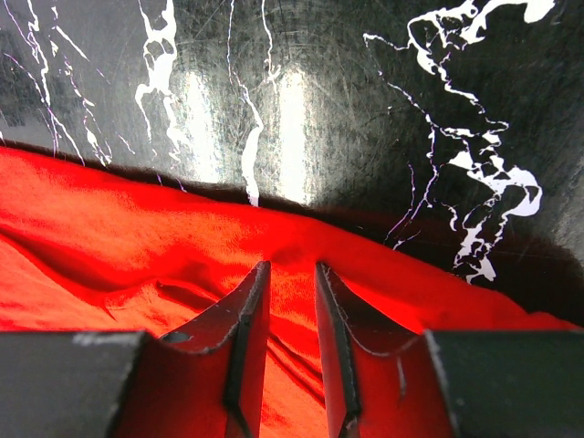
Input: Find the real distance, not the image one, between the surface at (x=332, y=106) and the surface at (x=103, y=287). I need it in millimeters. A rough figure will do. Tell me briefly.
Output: Looks like 192 mm.
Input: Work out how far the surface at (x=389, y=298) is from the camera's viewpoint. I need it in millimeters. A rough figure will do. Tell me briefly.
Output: Its depth is about 135 mm.
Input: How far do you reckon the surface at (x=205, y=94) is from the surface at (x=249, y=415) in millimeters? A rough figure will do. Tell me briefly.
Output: Straight line: 115 mm.
